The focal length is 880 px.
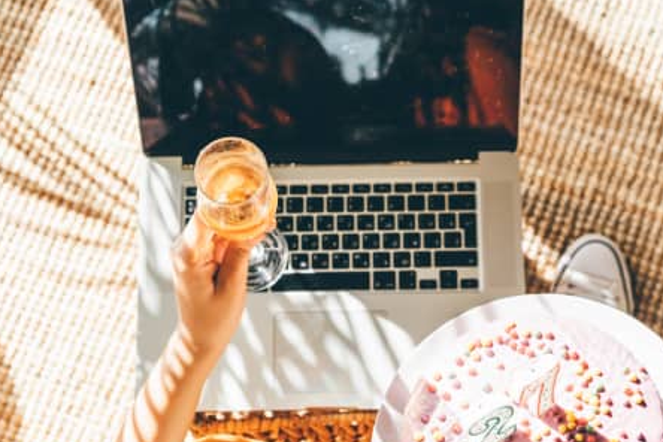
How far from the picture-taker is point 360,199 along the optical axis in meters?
1.15

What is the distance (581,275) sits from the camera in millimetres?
1371

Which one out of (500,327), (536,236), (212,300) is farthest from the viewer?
(536,236)

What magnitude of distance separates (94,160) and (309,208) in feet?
1.78

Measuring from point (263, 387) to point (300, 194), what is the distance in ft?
0.83

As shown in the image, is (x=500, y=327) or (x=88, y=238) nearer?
(x=500, y=327)

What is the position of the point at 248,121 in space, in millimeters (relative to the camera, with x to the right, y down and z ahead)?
(-103, -123, 1109)

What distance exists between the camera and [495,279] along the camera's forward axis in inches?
43.8

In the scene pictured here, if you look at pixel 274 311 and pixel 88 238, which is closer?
pixel 274 311

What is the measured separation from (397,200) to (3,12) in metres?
0.90

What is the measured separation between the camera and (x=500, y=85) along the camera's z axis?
1059 mm

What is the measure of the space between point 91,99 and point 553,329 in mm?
956

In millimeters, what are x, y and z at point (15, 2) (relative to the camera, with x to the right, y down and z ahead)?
(-568, -392, 1624)

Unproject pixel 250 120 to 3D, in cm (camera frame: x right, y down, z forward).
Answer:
(-10, -12, 111)

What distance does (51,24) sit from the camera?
161 cm

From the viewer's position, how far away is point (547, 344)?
0.94 metres

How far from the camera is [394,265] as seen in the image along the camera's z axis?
1.13m

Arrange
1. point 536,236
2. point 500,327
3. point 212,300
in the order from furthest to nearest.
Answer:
point 536,236 > point 500,327 > point 212,300

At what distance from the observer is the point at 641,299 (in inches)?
55.5

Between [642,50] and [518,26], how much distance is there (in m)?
0.59

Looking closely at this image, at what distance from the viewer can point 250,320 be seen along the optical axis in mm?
1113

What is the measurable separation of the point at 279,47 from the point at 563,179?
2.05ft

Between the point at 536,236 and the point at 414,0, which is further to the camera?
the point at 536,236
